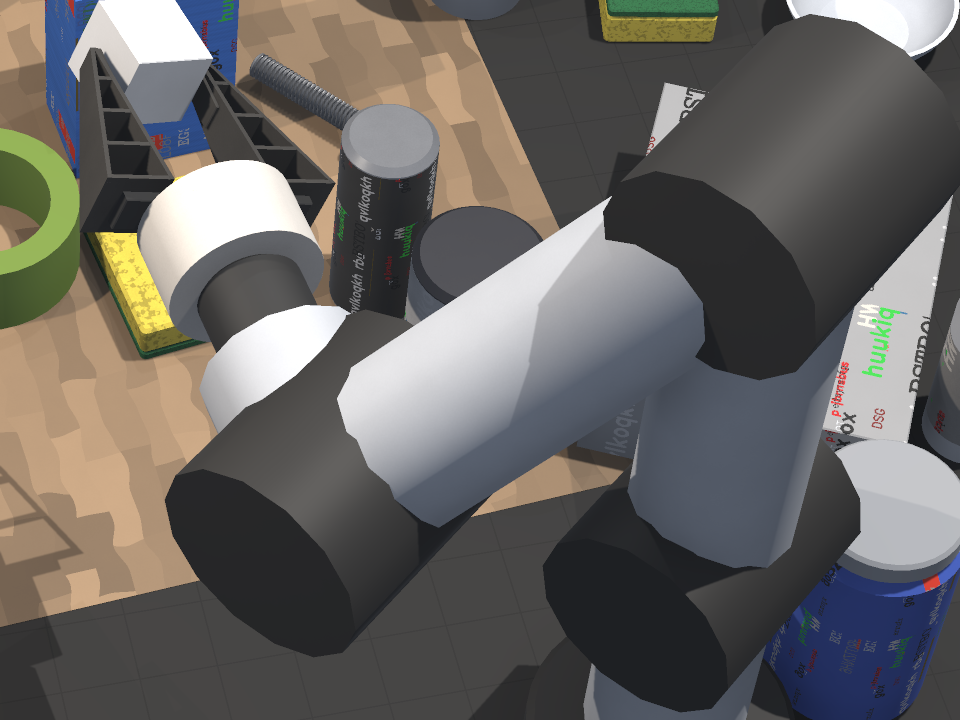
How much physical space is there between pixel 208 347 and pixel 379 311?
0.097 metres

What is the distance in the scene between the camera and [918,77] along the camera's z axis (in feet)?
4.839

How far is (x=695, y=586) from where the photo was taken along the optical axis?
1623 millimetres

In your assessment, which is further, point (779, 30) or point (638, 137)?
point (638, 137)

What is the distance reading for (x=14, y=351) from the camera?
1.966 m

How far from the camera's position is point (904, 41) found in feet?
7.097

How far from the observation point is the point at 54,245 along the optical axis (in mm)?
1952

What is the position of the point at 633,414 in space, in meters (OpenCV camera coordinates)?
(0.083, 0.029, 1.925)

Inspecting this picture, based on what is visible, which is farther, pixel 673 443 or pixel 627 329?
pixel 673 443

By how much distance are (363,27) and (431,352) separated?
0.646 metres

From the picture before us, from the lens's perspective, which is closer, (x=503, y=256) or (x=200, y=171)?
(x=200, y=171)

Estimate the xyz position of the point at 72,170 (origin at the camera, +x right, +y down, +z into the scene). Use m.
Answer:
(-0.234, -0.109, 2.049)

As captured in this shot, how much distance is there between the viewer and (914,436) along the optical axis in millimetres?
1984

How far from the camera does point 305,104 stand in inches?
81.68

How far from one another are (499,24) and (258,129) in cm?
45.1

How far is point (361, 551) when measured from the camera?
1.524m

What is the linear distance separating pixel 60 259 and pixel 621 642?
452mm
